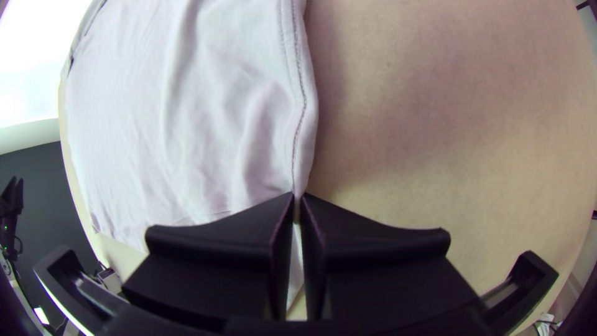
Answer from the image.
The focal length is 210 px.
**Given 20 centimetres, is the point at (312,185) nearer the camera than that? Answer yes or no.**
Yes

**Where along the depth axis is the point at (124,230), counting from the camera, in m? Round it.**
Estimated at 0.22 metres.

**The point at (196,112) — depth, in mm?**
138 millimetres from the camera.

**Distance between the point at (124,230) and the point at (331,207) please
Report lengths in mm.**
approx 317 millimetres

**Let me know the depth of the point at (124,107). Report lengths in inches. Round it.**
7 inches.

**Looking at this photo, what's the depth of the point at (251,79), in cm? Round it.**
I'd estimate 12 centimetres.

